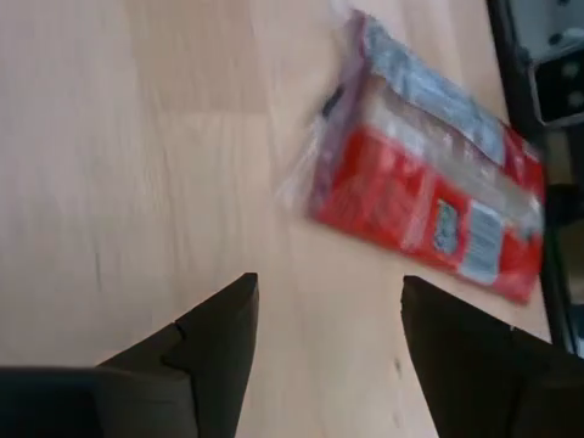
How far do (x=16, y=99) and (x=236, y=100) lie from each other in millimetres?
70

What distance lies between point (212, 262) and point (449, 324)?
0.082 meters

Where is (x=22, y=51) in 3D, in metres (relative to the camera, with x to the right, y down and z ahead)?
(-0.078, -0.048, 0.113)

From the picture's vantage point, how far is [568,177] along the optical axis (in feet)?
0.841

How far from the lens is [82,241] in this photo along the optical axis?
11.4cm

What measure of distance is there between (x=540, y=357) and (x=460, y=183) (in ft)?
0.473

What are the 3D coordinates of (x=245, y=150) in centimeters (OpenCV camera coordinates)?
(-1.8, -2.6, 14.8)

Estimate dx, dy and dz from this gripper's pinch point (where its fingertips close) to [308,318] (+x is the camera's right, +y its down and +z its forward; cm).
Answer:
(-0.4, 1.8, 4.4)

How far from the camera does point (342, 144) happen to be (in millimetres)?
164

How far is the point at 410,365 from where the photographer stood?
0.591 ft

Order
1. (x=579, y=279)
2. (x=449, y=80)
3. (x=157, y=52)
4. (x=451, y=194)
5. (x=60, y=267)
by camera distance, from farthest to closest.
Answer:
1. (x=579, y=279)
2. (x=449, y=80)
3. (x=451, y=194)
4. (x=157, y=52)
5. (x=60, y=267)

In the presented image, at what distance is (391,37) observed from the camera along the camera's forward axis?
18.9cm

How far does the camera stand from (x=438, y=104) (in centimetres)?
19.5

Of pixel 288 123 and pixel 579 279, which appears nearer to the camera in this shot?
pixel 288 123

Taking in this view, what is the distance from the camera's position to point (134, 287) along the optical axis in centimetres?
12.1

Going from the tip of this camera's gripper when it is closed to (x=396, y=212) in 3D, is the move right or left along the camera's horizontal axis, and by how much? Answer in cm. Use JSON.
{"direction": "right", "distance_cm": 3.4}

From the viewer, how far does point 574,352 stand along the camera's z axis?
0.263 meters

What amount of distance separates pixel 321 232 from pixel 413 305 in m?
0.071

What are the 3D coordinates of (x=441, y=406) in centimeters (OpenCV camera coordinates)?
(3.1, 4.0, 8.2)

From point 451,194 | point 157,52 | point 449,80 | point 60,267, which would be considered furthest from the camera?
point 449,80

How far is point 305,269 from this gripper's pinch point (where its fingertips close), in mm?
47

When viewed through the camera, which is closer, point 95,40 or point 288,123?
point 95,40

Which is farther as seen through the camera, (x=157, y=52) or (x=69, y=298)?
(x=157, y=52)

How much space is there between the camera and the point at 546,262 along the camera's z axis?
262 millimetres

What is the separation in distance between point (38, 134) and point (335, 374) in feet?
0.434

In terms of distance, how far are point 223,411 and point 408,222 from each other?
12.2 cm

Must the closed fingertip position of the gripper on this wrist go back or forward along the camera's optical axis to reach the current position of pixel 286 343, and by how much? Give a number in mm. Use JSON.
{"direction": "forward", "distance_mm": 37}
